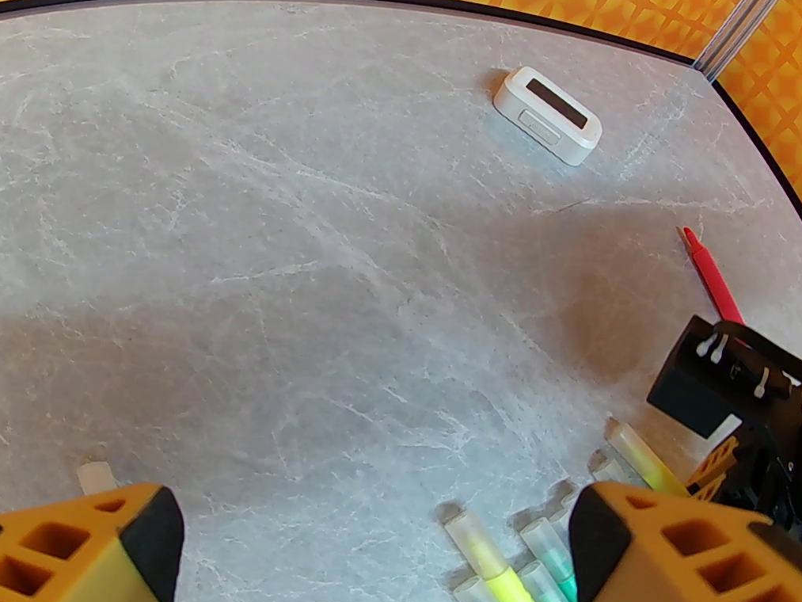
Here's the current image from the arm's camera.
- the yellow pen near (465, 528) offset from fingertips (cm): 5.6 to the right, 13.5 down, 7.3 forward
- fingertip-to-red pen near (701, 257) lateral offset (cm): 30.1 to the right
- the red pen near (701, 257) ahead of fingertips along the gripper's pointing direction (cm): 26.2
